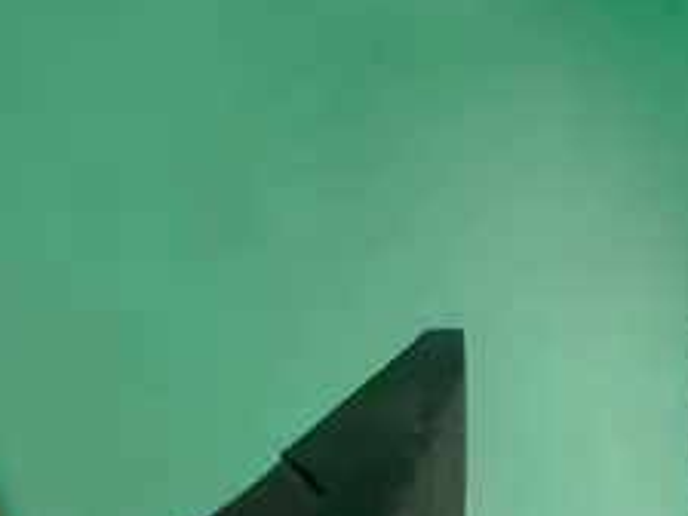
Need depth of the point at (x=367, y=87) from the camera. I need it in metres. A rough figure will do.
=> 0.18 m
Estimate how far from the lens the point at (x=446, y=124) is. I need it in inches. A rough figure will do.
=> 7 in
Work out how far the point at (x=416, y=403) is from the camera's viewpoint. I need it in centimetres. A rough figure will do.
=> 9 cm
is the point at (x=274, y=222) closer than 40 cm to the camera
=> yep
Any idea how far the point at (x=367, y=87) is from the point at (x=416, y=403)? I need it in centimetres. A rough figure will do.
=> 10 cm
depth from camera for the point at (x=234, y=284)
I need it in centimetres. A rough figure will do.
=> 20 cm
